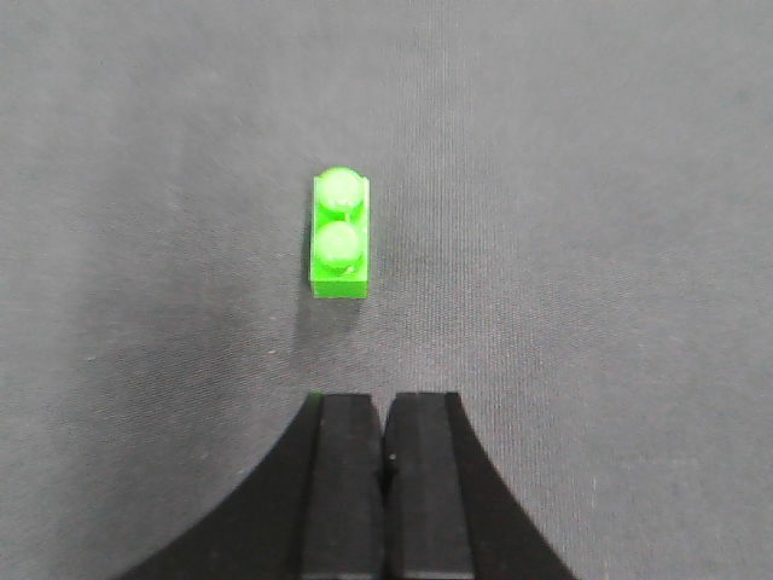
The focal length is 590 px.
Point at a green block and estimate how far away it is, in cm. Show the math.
Location: (342, 190)
Edge pixels: (338, 296), (343, 168)
Size in pixels = √((343 − 338)² + (296 − 168)²) = 128 px
Physical size ≈ 7.2 cm
Depth = focal length × physical size / size in pixels = 590 × 7.2 / 128 = 33.2 cm
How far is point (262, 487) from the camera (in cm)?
8.5
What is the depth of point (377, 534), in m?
0.078
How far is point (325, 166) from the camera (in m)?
0.373
